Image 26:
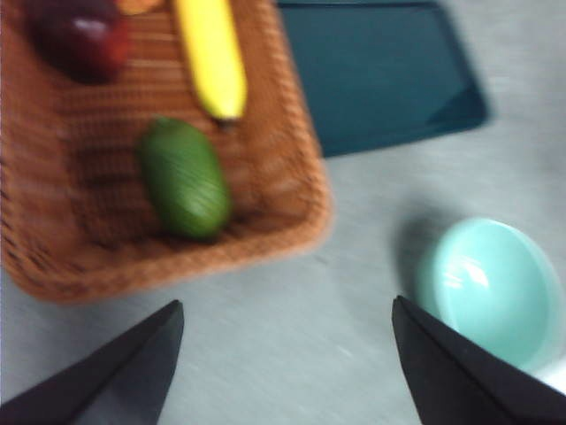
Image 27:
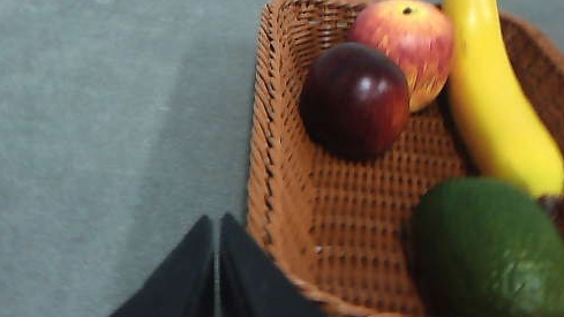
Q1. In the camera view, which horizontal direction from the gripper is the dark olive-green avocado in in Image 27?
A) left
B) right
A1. B

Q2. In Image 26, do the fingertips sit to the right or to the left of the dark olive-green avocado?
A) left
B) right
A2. B

